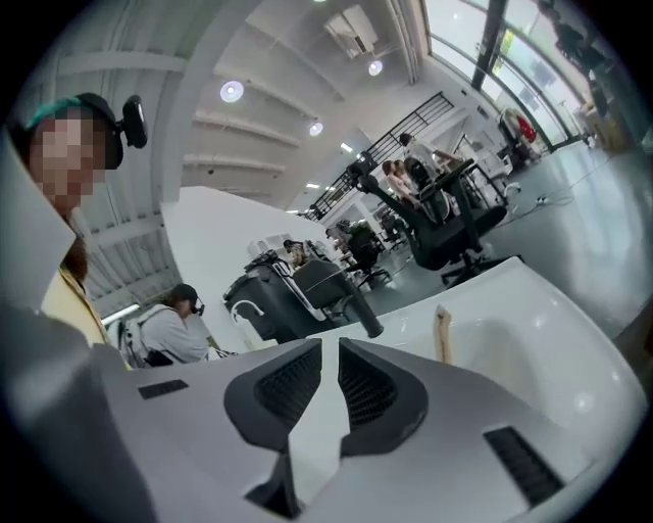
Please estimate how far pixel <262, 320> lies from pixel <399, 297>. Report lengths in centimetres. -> 137.4 cm.
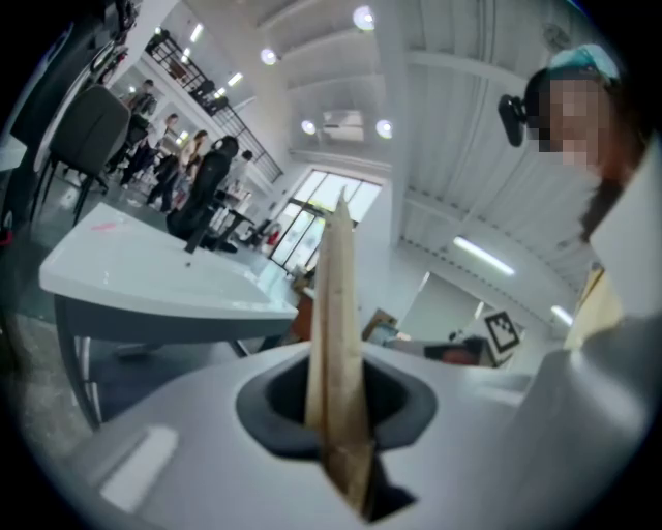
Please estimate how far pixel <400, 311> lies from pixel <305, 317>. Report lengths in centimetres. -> 283.7 cm.
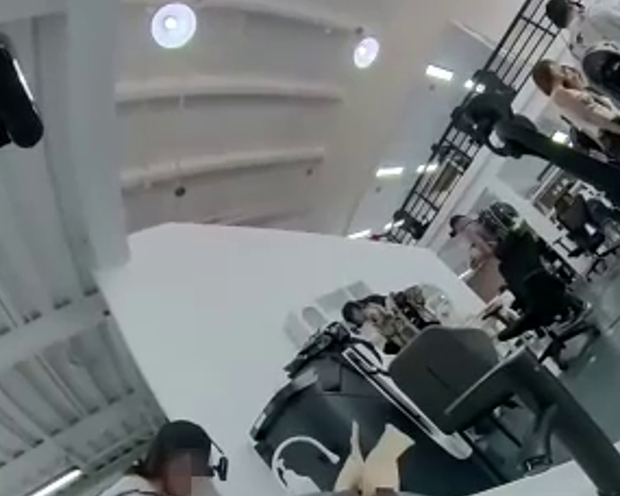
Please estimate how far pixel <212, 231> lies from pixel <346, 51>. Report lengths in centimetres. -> 414.9 cm.
